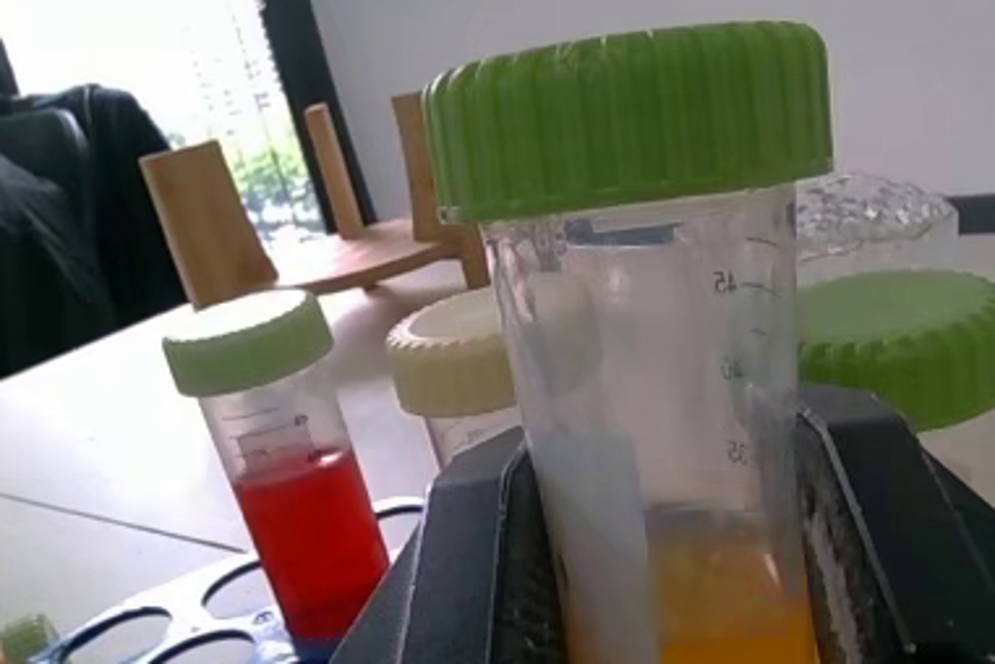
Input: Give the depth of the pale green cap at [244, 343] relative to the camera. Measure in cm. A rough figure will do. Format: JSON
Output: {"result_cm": 21}
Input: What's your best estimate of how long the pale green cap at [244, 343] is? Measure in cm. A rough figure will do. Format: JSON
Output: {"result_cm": 3}
